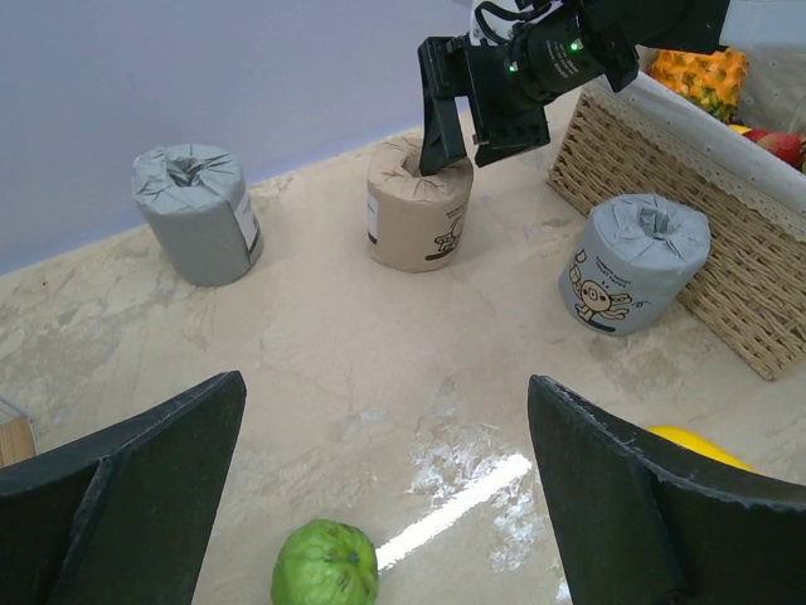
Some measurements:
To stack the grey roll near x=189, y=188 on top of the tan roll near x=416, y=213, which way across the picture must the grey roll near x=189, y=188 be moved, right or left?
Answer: right
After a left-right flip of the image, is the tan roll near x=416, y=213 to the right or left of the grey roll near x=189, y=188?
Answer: left
